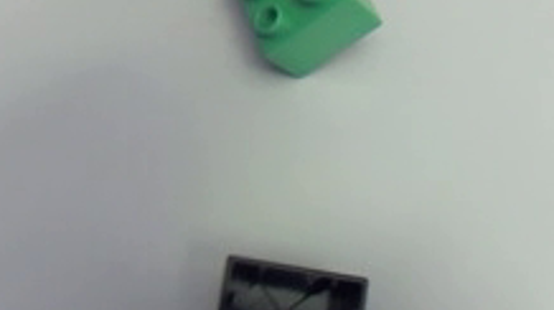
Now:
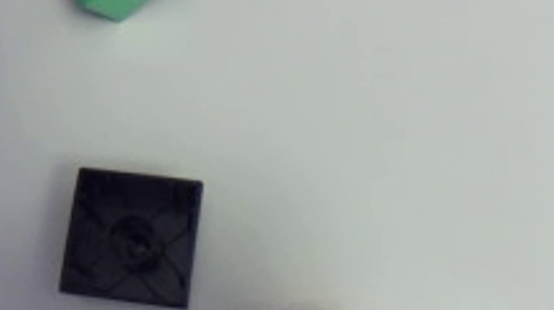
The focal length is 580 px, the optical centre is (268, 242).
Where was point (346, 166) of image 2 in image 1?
[523, 262]
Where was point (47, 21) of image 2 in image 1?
[223, 73]
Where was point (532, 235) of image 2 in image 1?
out of view
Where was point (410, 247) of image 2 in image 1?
out of view
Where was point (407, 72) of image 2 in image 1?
out of view
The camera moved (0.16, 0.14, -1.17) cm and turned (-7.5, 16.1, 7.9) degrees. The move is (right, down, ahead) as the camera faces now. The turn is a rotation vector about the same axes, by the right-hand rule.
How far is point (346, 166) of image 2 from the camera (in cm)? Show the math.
Match in image 1: (523, 262)
Lens distortion: too large to triangulate
Estimated depth ~ 17.0 cm
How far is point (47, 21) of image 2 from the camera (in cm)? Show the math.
Match in image 1: (223, 73)
Lens distortion: too large to triangulate
Estimated depth ~ 16.9 cm
